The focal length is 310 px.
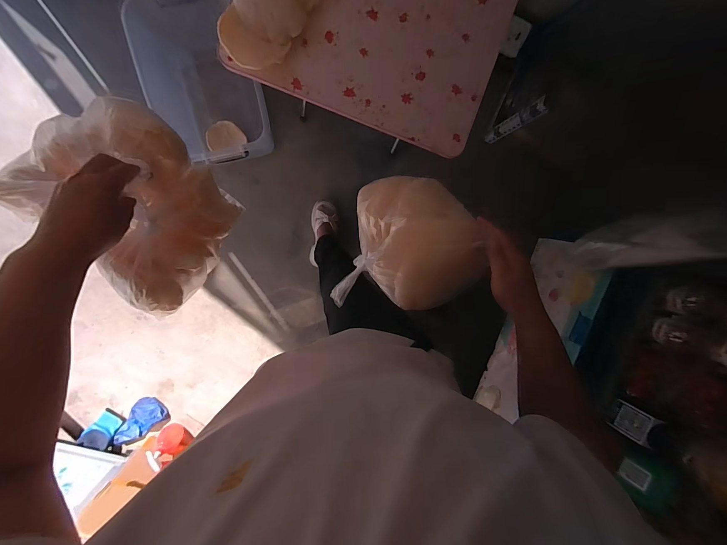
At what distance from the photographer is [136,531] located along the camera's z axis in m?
0.198

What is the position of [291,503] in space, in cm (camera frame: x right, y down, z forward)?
(-4.6, 14.8, 19.9)

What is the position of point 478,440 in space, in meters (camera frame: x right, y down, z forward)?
(0.087, 0.127, 0.234)

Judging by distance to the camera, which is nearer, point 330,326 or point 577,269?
point 330,326

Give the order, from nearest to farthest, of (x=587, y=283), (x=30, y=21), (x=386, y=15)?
(x=386, y=15) → (x=587, y=283) → (x=30, y=21)

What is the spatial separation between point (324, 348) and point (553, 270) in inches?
36.13

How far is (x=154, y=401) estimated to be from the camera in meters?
1.297

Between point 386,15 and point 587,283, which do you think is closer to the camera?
point 386,15

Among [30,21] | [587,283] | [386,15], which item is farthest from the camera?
[30,21]

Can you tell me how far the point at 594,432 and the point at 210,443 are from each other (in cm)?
42.8

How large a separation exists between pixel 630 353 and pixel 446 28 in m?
0.948

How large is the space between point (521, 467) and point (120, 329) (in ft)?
4.877

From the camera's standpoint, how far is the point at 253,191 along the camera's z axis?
46.82 inches

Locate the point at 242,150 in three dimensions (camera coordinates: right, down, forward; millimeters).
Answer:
(-376, -381, 967)

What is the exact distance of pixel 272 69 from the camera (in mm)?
676

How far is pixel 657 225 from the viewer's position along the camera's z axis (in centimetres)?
75.3

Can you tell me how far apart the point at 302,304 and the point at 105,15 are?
48.89 inches

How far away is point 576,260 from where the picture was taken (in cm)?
93.4

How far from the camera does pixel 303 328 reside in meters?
1.310

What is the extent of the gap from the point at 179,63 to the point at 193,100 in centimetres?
10.9

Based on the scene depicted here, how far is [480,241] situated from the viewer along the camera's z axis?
425mm

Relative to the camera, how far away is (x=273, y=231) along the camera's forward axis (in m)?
1.240
